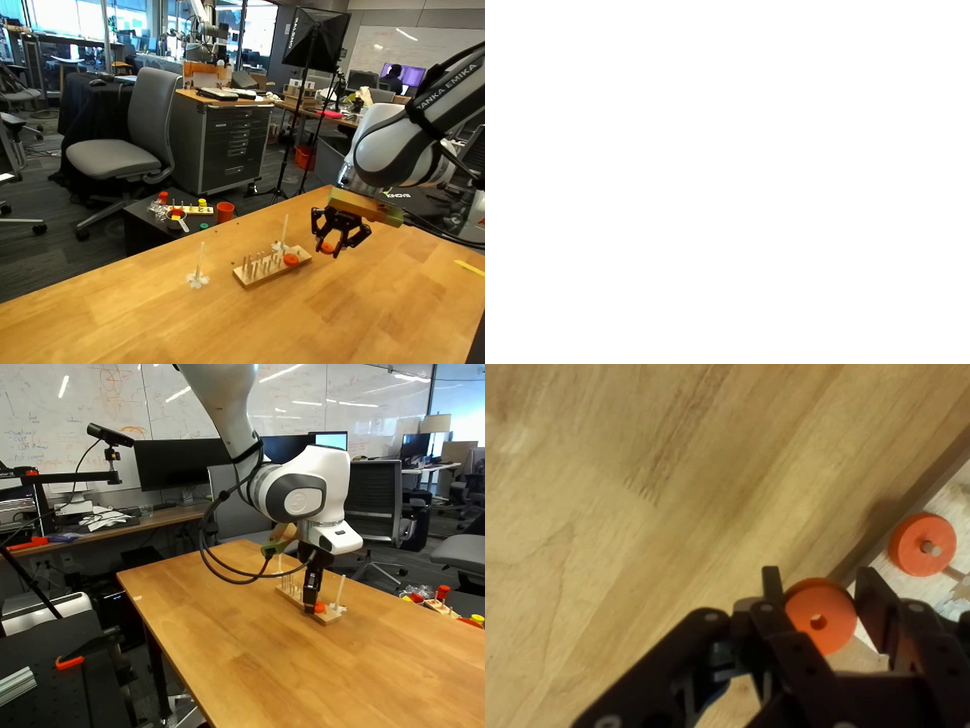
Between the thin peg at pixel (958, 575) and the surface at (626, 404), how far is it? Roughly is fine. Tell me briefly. 214 millimetres
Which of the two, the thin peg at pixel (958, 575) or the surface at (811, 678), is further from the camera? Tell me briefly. The thin peg at pixel (958, 575) sits farther back.
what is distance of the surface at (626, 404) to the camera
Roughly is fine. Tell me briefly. About 198 millimetres.
